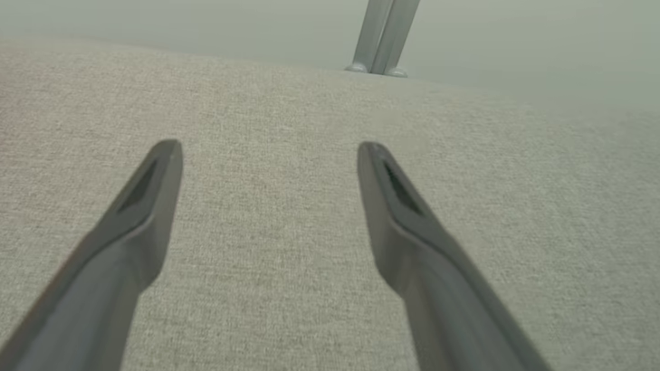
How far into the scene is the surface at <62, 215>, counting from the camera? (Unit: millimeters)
~205 mm

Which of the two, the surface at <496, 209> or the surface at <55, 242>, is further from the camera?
the surface at <496, 209>

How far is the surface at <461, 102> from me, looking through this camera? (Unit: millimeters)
~399 mm

